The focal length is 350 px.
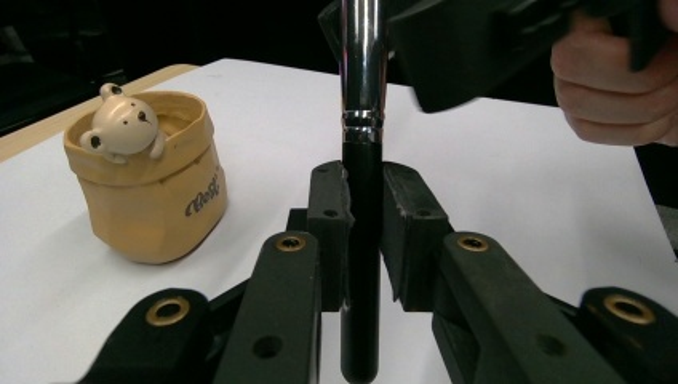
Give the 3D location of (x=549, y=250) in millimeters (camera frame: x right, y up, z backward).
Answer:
(137, -38, -226)

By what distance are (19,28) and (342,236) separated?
5.750ft

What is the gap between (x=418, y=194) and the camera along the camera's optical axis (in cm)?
8.4

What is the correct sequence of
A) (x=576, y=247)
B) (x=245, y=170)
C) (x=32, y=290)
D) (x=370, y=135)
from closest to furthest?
(x=370, y=135)
(x=32, y=290)
(x=576, y=247)
(x=245, y=170)

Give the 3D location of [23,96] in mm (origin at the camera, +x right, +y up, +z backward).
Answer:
(-882, 267, -962)

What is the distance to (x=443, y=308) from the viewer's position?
0.074m

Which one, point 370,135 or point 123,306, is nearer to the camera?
point 370,135

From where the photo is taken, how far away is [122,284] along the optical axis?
202 millimetres

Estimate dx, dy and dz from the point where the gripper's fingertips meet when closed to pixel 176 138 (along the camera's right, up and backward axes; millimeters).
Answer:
(-96, 30, -71)

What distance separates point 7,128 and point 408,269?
1.158 meters

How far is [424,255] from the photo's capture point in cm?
7.6

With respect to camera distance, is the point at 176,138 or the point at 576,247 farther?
the point at 576,247

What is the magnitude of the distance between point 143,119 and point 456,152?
0.827ft

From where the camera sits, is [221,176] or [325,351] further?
[221,176]

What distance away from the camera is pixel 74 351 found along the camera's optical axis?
0.171 meters

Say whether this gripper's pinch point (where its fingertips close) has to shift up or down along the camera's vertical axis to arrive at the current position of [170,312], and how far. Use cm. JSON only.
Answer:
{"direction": "down", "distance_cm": 1.8}

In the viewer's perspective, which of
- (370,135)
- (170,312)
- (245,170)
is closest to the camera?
(170,312)

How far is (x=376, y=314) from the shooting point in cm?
9.6

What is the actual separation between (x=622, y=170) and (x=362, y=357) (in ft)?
1.047

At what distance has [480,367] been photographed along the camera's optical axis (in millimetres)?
57

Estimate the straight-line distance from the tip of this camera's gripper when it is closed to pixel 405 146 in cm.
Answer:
22.2

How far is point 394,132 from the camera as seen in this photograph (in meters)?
0.344

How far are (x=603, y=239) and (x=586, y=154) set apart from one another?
0.378 feet

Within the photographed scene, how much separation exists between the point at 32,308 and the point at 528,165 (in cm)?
36.3

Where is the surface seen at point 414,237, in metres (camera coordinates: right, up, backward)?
(0.016, -0.010, -0.075)

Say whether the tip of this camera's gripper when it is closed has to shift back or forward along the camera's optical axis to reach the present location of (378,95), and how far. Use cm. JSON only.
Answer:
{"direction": "back", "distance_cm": 2.3}

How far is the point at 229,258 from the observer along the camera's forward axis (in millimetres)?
218
